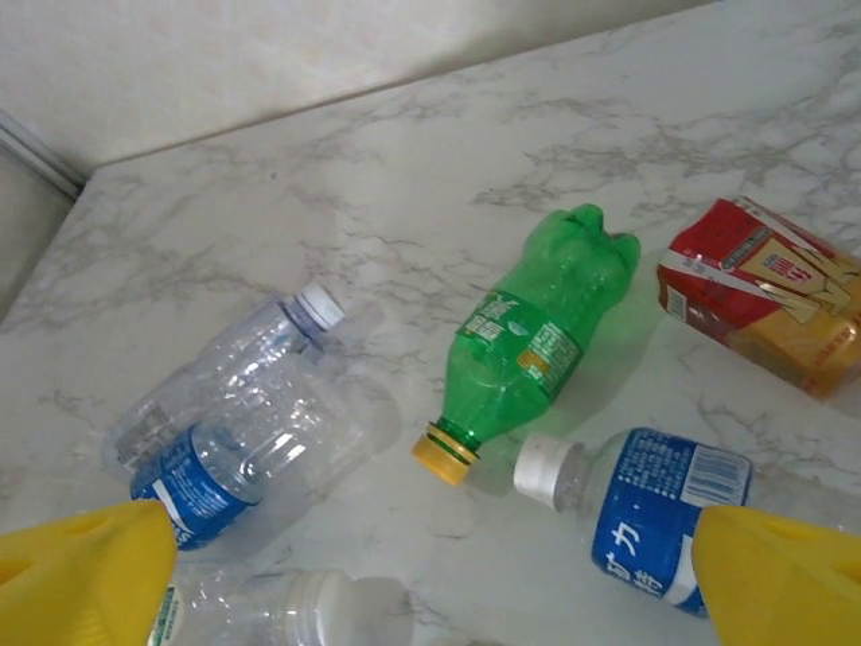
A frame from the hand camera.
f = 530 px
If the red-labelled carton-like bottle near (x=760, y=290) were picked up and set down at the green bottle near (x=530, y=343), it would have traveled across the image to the left.
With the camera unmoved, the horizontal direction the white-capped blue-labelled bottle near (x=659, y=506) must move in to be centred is left.
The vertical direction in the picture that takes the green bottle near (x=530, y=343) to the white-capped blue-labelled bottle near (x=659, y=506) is down.
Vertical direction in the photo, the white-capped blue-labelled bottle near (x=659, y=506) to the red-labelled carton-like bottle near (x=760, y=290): up.
